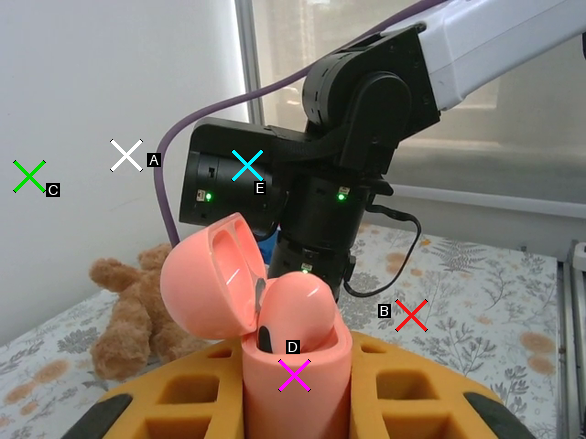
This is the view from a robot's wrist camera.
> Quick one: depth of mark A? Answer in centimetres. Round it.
72
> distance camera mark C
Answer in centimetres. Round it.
59
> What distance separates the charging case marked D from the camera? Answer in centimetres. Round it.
6
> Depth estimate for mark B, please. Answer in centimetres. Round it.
54
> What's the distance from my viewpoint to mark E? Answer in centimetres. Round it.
22
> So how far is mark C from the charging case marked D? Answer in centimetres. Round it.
68
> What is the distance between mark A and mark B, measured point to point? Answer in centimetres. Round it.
60
